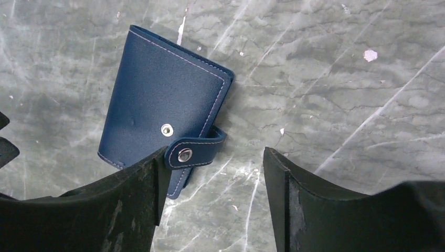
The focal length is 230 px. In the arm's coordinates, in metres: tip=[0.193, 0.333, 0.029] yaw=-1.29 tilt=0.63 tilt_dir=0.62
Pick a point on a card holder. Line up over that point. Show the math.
Card holder: pixel (157, 100)
Spot straight below the gripper: (219, 150)
Error right in the picture ~ -0.042 m
Error up in the picture ~ 0.033 m
Picture right, in the arm's axes = (cos(yaw), sin(yaw)) = (cos(-1.29), sin(-1.29)) = (0.277, -0.961)
Picture up, in the arm's axes = (-sin(yaw), cos(yaw)) = (0.961, 0.277)
Move = error right * picture right + error up * picture up = -0.042 * (0.277, -0.961) + 0.033 * (0.961, 0.277) = (0.020, 0.050) m
New position = tip + move = (0.193, 0.333) + (0.020, 0.050) = (0.213, 0.383) m
Distance to move = sqrt(0.020**2 + 0.050**2) = 0.054 m
Lined up before moving (within 0.02 m)? 0.054 >= 0.02, so no
